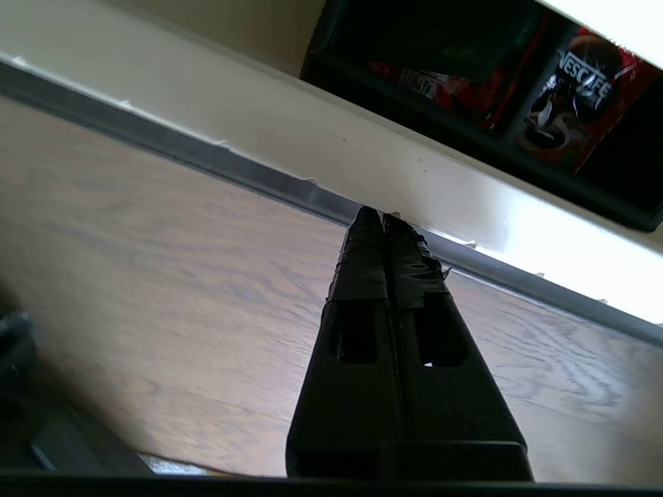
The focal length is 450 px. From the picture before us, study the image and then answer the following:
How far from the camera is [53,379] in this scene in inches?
20.13

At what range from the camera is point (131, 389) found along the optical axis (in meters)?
0.527

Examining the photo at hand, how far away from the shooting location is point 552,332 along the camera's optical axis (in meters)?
0.584

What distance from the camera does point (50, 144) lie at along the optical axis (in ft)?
1.551

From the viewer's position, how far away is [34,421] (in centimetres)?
32.3

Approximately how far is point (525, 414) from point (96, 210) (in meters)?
0.600

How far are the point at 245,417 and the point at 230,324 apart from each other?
0.401 feet

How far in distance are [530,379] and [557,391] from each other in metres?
0.046

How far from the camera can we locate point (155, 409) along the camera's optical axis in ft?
1.754

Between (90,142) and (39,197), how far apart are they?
0.081 meters

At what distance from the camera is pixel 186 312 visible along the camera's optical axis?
521 mm

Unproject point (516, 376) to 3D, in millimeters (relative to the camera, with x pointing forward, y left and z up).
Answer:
(588, -248, -172)

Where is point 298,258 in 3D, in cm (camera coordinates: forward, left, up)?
(52.7, 3.9, -1.2)

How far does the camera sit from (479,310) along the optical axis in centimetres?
56.6
